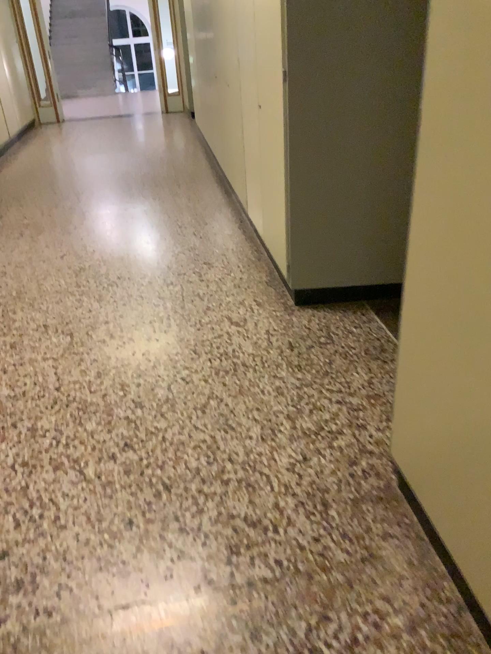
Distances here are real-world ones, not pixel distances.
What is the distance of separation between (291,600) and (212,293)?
193 cm

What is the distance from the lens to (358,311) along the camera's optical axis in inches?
113

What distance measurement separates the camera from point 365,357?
2.47 meters

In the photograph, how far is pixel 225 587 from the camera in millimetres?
1509

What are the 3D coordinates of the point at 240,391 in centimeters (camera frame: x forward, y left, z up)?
(231, 2, -30)

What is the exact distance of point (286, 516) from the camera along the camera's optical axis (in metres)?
1.71

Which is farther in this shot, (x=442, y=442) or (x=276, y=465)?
(x=276, y=465)

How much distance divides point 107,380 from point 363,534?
1.31 meters

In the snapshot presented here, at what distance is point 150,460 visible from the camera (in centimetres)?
197

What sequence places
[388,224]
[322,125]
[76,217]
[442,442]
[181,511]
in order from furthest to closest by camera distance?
[76,217]
[388,224]
[322,125]
[181,511]
[442,442]

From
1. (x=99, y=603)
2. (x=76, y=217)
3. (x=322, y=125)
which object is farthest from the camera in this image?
(x=76, y=217)

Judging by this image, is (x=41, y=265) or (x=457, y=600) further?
(x=41, y=265)

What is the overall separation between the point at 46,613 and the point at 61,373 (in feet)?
3.97

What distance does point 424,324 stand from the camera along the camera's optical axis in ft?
4.43

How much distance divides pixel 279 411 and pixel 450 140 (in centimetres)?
132

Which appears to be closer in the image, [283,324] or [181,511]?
[181,511]

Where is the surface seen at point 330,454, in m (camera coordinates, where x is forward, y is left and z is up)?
(1.94, -0.30, -0.48)

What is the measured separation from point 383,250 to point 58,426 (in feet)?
5.89

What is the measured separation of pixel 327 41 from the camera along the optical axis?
2361mm

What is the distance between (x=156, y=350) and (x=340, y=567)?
141 centimetres

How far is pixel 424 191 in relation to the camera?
1267 mm

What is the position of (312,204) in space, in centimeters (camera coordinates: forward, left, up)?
(269, -33, 57)

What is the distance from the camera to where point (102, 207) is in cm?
477
